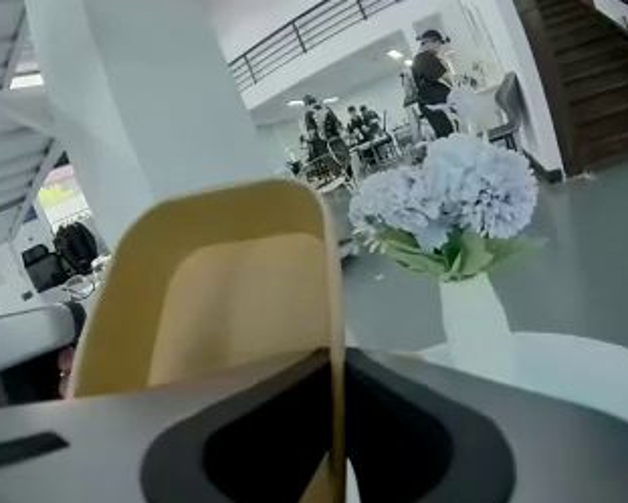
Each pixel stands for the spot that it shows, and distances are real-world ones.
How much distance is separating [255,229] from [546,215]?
193.0 cm

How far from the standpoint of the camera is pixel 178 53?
1.293ft

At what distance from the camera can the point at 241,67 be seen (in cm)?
506.6

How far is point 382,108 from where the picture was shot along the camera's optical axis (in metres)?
4.56

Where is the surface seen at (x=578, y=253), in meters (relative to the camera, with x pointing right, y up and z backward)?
(1.202, -0.056, -1.129)

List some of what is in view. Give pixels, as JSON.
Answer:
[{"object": "container", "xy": [215, 310]}]

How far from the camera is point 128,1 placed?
316 mm

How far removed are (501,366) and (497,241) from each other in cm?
18.6

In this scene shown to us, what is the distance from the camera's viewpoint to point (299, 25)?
4.32 meters

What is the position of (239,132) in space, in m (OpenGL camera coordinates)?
(-0.132, 0.202, -0.494)

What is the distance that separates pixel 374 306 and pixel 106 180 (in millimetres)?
1461

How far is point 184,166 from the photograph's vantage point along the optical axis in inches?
15.51

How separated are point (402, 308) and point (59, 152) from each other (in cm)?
154.4

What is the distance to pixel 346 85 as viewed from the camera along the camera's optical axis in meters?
4.58

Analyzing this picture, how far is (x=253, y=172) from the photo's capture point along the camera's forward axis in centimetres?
50.9

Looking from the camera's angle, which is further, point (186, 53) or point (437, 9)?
point (437, 9)

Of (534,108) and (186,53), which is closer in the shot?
(186,53)

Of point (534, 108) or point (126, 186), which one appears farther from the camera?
point (534, 108)
